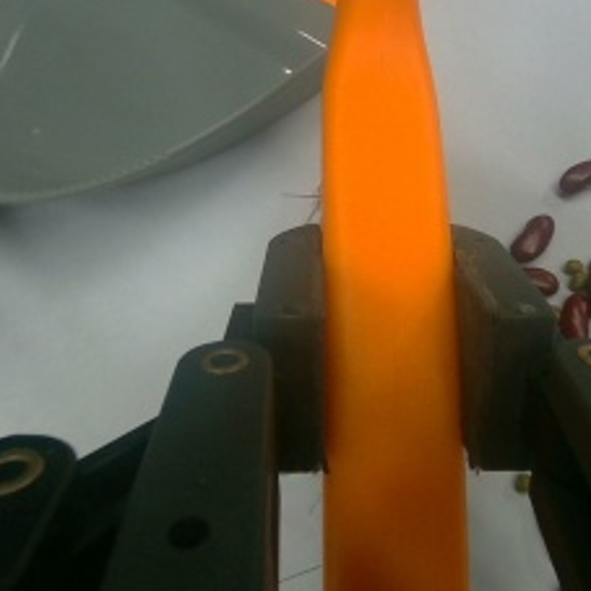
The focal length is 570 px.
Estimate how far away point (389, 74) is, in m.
0.090
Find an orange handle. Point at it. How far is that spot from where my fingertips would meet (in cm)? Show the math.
Where the fingertips would meet: at (382, 311), depth ≈ 11.2 cm
Orange handle: at (394, 485), depth ≈ 8.3 cm
Ahead = object depth - fingertip depth = 8.3 - 11.2 = -2.9 cm
Right of the fingertips ≈ 0.0 cm
Down from the fingertips ≈ 2.4 cm
Straight-line distance = sqrt(ahead^2 + right^2 + down^2) = sqrt((-2.9)^2 + 0.0^2 + 2.4^2) = 3.8 cm
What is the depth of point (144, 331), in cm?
18.1
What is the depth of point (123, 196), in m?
0.199
